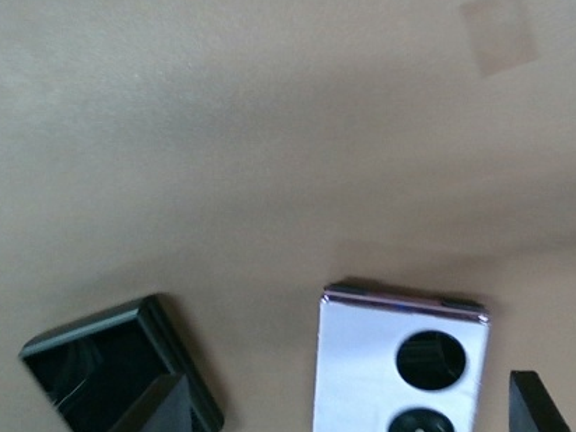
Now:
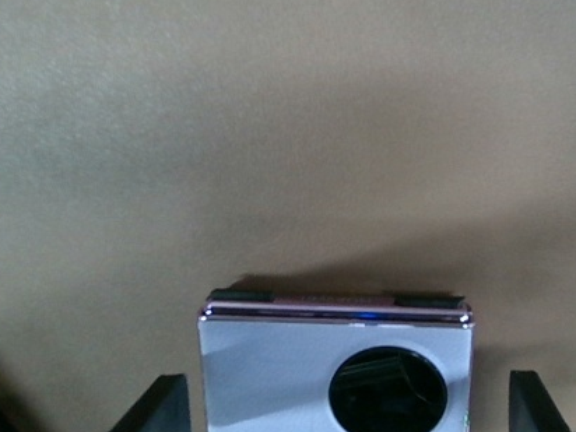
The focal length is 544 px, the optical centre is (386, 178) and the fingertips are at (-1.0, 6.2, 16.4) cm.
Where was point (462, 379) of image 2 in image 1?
[478, 355]
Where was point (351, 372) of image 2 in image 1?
[410, 343]
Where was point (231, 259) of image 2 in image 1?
[341, 265]
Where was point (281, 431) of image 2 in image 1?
[363, 375]
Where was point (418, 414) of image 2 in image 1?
[448, 373]
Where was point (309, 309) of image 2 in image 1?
[388, 302]
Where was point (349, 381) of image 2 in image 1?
[408, 348]
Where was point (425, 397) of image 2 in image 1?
[454, 363]
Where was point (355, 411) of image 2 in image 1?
[409, 367]
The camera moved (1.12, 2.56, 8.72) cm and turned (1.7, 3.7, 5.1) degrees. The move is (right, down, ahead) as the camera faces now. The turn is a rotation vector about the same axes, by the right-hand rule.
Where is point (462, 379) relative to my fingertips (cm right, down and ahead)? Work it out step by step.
Same point in image 1: (478, 355)
Lens distortion: small
Without the rotation = (478, 355) rotated by (-1.7, -3.7, -5.1) degrees = (459, 364)
Parallax in y = 364 − 379 = -15 px
Pixels from centre = 364 − 178 = 186 px
Depth = (focal length × move down − pixels from centre × move ahead) ÷ parallax = (544 × 2.56 − 186 × 8.72) ÷ (-15) = (1392.64 − 1621.92) ÷ (-15) = -229.28 ÷ (-15) = 15.3 cm
Right of the camera = (x − centre x) × depth ÷ focal length = (462 − 386) × 15.3 ÷ 544 = 2.1 cm
Down from the camera = (y − centre y) × depth ÷ focal length = (379 − 178) × 15.3 ÷ 544 = 5.7 cm
Offset = (right, down, depth) − fingertips = (2.1, 5.7, 15.3) − (-1.0, 6.2, 16.4) = (3.1, -0.5, -1.1) cm
Would closing now pinch that exact spot? maybe
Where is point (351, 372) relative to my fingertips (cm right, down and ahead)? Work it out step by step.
Same point in image 1: (410, 343)
Lens distortion: small
Without the rotation = (410, 343) rotated by (-1.7, -3.7, -5.1) degrees = (390, 359)
Parallax in x = 390 − 351 = 39 px
Pixels from centre = 390 − 386 = 4 px
Depth = (focal length × move right − pixels from centre × move ahead) ÷ parallax = (544 × 1.12 − 4 × 8.72) ÷ 39 = (609.28 − 34.88) ÷ 39 = 574.4 ÷ 39 = 14.7 cm
Right of the camera = (x − centre x) × depth ÷ focal length = (351 − 386) × 14.7 ÷ 544 = -0.9 cm
Down from the camera = (y − centre y) × depth ÷ focal length = (372 − 178) × 14.7 ÷ 544 = 5.2 cm
Offset = (right, down, depth) − fingertips = (-0.9, 5.2, 14.7) − (-1.0, 6.2, 16.4) = (0.1, -1.0, -1.7) cm
Would closing now pinch that exact spot? maybe
